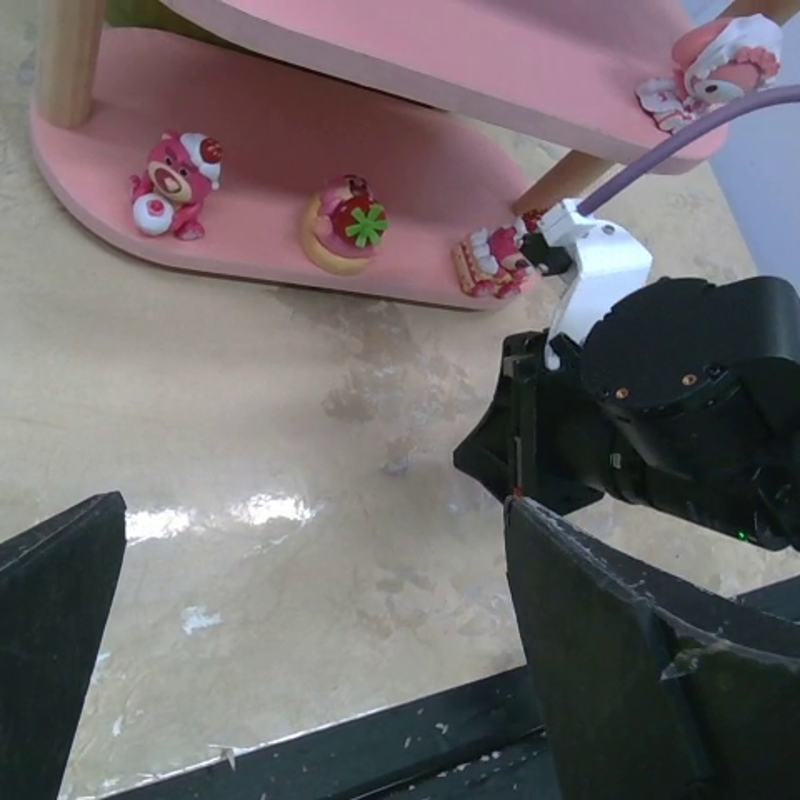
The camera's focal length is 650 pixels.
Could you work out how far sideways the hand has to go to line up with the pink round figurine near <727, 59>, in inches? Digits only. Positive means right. 7.5
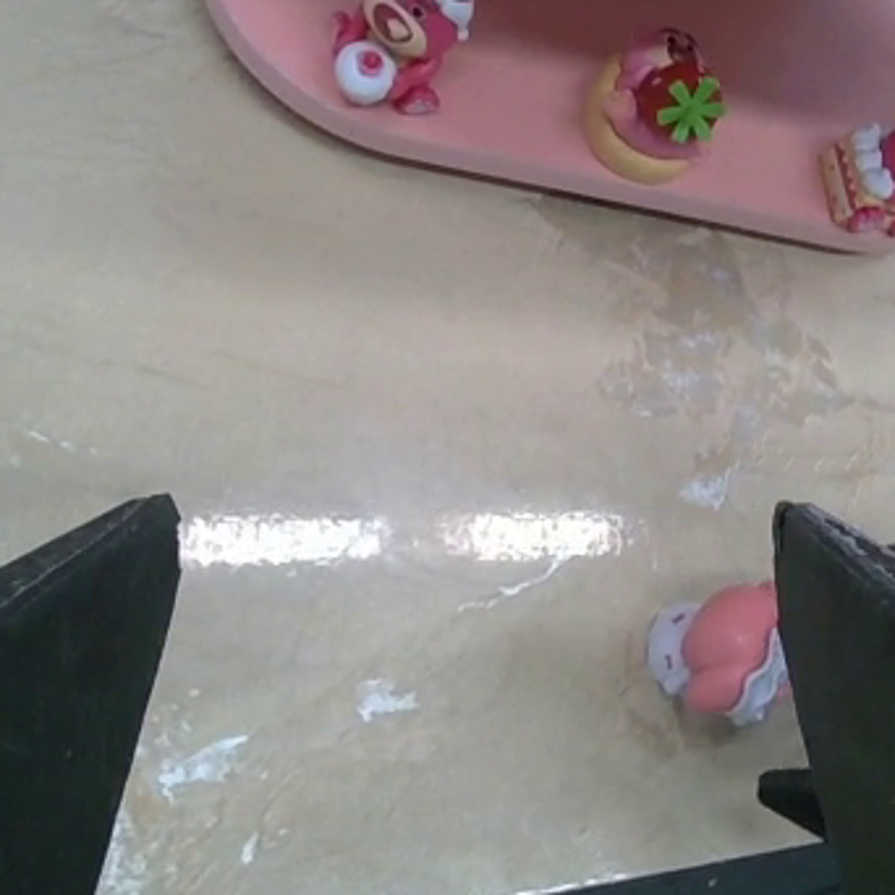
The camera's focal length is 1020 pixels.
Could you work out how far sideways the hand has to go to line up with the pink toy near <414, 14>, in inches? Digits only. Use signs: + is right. -1.2
